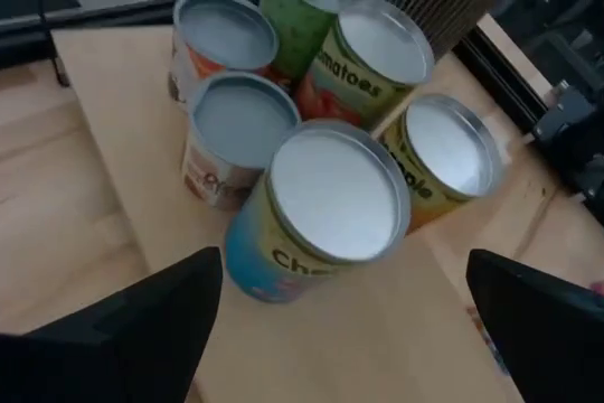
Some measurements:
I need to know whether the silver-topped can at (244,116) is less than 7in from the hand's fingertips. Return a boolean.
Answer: true
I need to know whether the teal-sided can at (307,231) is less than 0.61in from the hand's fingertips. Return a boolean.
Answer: false
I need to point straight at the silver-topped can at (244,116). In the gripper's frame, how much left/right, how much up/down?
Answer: 2.0in left, 1.3in up
